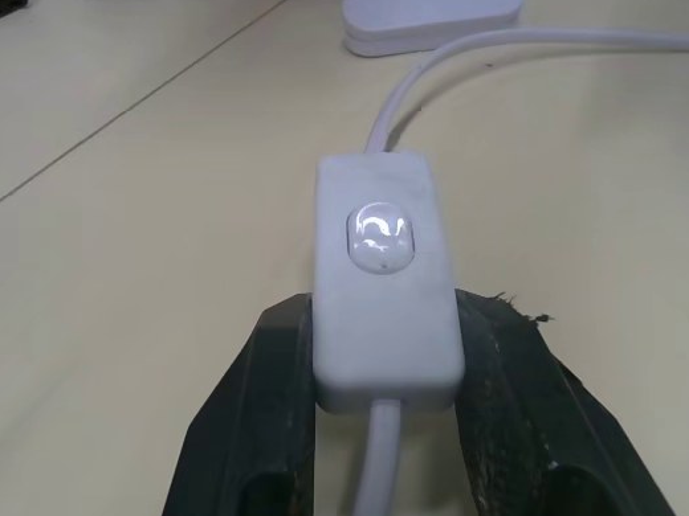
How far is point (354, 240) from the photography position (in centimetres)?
8.9

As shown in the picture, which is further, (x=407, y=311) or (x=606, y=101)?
(x=606, y=101)

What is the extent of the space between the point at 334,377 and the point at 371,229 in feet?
0.09

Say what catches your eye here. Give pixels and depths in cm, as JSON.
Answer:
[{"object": "switch", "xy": [378, 266], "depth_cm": 8.5}]

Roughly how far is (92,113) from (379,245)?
17.6 centimetres

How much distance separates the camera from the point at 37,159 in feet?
0.63

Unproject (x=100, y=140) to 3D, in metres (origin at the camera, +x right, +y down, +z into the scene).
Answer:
(-0.093, -0.045, 0.197)

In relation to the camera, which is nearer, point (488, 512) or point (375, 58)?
point (488, 512)

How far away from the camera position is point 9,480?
0.352 ft

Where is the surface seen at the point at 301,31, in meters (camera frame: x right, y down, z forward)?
(-0.020, -0.106, 0.242)

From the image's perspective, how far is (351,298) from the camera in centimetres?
8.3

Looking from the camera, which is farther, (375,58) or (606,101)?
(375,58)

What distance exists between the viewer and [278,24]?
9.82 inches

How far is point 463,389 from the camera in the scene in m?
0.08

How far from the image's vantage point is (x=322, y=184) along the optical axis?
100 mm

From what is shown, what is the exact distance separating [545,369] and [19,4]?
0.36 metres

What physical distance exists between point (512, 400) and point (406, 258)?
30 mm

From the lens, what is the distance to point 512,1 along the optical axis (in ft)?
0.68
